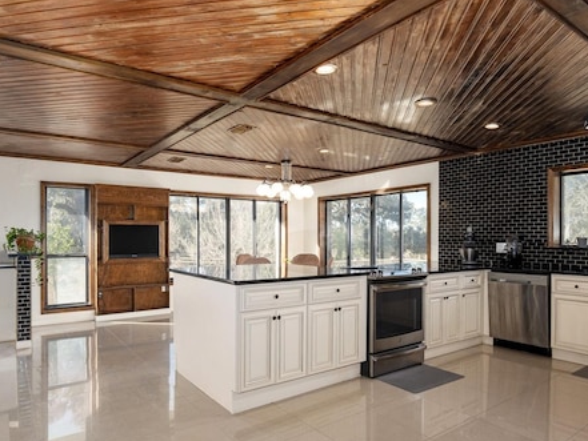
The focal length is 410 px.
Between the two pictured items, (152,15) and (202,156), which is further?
(202,156)

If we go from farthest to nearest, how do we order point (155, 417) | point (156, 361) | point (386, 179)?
1. point (386, 179)
2. point (156, 361)
3. point (155, 417)

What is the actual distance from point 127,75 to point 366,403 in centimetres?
314

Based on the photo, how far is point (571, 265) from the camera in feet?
15.9

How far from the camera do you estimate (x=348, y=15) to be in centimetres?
237

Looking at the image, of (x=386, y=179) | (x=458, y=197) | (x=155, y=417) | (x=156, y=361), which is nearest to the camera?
(x=155, y=417)

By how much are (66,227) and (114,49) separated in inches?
174

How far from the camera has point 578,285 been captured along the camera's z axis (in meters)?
4.41

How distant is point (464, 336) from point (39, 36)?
16.3 ft

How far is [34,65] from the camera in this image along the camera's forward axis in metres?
2.92

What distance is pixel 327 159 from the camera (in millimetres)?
6505

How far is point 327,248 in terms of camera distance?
28.3ft

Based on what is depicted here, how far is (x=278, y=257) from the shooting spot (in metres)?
8.95

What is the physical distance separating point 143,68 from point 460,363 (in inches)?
162

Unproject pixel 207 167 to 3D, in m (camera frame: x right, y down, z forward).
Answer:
(-1.50, -0.91, 7.08)

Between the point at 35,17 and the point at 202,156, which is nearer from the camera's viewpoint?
the point at 35,17

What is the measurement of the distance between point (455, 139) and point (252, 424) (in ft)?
13.3

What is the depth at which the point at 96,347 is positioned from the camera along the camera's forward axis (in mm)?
4809

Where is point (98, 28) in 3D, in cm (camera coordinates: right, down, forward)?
(-117, -114, 246)

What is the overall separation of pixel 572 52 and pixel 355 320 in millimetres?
2565

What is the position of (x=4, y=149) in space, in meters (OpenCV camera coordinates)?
(-3.99, -0.97, 5.56)

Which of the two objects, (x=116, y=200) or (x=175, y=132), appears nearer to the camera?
(x=175, y=132)

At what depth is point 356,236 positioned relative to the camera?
7974 millimetres
